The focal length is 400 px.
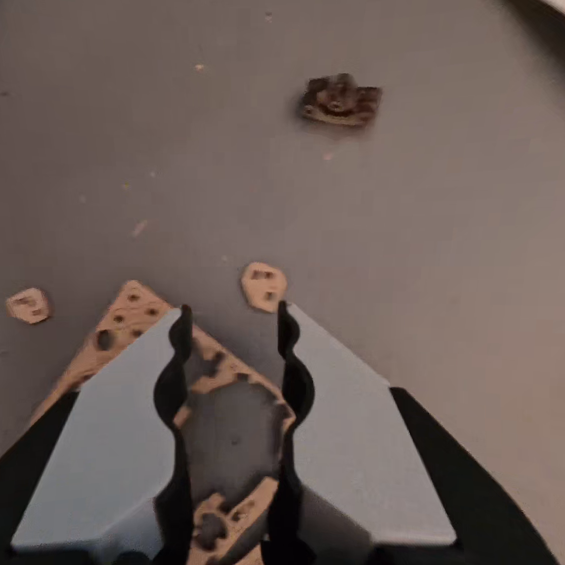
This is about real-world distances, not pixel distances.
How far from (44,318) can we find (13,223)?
0.056m

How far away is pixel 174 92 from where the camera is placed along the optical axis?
207 mm

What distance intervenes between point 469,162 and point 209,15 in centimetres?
14.1

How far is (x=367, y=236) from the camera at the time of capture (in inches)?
7.17

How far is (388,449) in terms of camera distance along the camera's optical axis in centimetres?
7.7

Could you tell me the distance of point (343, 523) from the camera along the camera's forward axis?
0.202ft

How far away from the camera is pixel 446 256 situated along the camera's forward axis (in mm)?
177

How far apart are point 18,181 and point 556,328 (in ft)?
0.851

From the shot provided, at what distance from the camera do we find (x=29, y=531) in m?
0.054

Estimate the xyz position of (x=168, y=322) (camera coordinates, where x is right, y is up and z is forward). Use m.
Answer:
(-0.035, -0.013, 0.118)

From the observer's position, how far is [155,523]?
62 mm

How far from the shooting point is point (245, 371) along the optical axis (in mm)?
169

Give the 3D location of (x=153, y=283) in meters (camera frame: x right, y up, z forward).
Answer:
(-0.063, -0.002, 0.187)
